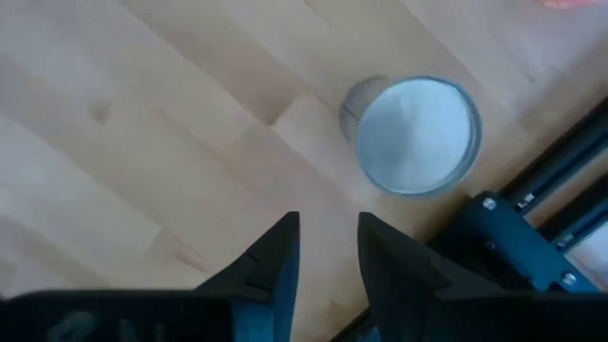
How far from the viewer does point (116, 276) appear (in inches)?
12.24

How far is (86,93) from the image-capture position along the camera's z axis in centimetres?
25.5

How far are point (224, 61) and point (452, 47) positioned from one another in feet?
0.582

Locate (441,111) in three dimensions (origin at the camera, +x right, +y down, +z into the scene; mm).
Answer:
(71, -30, 157)

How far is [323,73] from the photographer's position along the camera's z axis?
0.243m

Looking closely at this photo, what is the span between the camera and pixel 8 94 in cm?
25.9

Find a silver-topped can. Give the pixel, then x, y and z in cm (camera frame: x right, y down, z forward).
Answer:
(415,135), at (5.9, -1.8, 16.1)

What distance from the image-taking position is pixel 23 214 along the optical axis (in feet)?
0.962

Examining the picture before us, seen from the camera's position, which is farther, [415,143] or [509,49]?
[509,49]

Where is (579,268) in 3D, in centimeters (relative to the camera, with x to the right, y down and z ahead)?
(25.6, 9.1, 27.9)

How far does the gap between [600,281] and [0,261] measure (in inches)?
23.15

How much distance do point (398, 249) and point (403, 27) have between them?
20.5 centimetres

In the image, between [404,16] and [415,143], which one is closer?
[415,143]

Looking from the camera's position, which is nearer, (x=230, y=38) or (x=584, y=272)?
(x=230, y=38)

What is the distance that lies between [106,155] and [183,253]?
0.376ft

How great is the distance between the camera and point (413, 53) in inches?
9.26

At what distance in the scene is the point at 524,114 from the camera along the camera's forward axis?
0.245 metres

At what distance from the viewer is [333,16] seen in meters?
0.230
